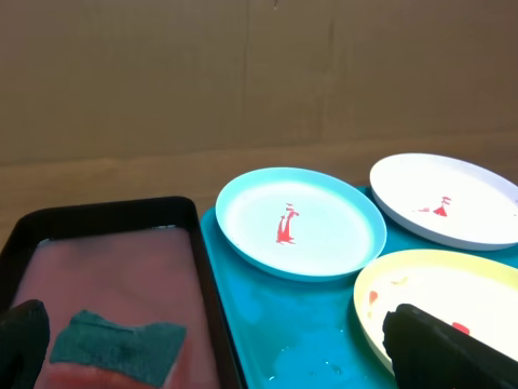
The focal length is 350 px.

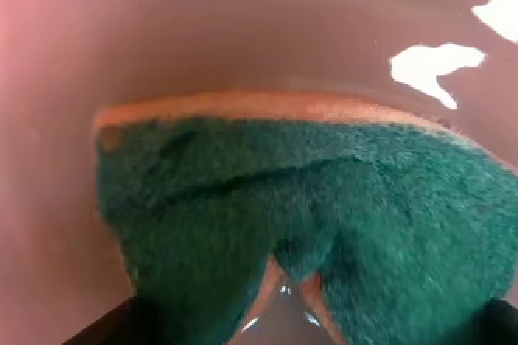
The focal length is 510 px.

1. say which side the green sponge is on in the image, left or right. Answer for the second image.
right
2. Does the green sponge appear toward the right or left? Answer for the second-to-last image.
left
